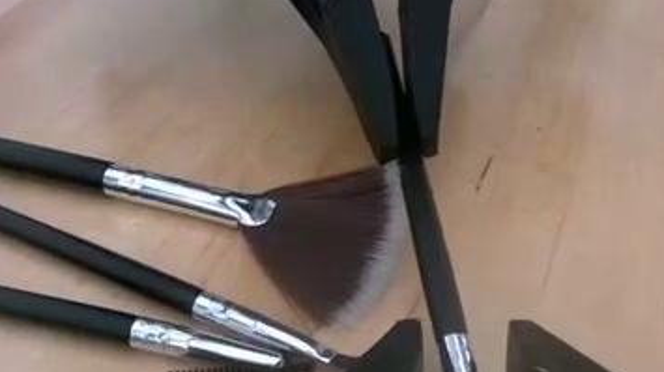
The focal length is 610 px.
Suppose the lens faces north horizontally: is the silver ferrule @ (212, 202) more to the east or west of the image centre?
west

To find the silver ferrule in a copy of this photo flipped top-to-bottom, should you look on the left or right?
left

